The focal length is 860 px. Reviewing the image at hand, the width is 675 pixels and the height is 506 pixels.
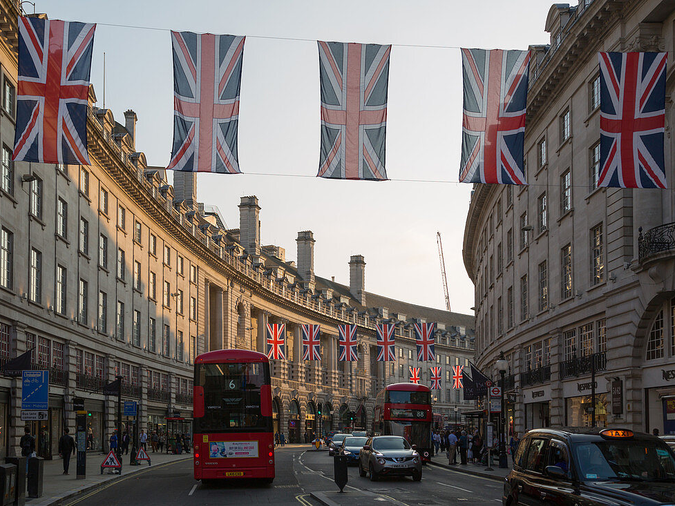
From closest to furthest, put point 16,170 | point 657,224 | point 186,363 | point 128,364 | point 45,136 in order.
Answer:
point 45,136, point 657,224, point 16,170, point 128,364, point 186,363

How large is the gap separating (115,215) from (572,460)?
162 ft

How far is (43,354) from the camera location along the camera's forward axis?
4243 centimetres

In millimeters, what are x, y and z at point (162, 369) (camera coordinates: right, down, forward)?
(-14009, 9320, 68069)

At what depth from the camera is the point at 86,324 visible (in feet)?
164

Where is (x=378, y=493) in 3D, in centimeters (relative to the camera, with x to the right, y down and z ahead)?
(118, 685, 2440)

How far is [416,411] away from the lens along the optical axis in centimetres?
4671

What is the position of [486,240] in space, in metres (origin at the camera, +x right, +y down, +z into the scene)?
(11.00, -0.92, 63.34)

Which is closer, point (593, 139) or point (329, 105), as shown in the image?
point (329, 105)

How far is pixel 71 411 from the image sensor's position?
152ft

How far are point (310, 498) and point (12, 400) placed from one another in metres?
19.7

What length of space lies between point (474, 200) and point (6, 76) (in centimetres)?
3613

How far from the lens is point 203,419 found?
25.9 meters

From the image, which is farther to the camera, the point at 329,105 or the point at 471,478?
the point at 471,478

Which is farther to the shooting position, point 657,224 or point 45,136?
point 657,224

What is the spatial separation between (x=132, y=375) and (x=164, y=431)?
1103 centimetres

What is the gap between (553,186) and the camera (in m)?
40.2

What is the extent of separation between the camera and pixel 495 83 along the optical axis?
26.5 m

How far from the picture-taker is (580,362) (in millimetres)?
36255

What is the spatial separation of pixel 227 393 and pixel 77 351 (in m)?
24.7

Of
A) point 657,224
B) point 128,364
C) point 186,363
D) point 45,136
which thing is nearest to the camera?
point 45,136

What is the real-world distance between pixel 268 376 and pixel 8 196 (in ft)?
55.3

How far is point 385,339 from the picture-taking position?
74.6 m
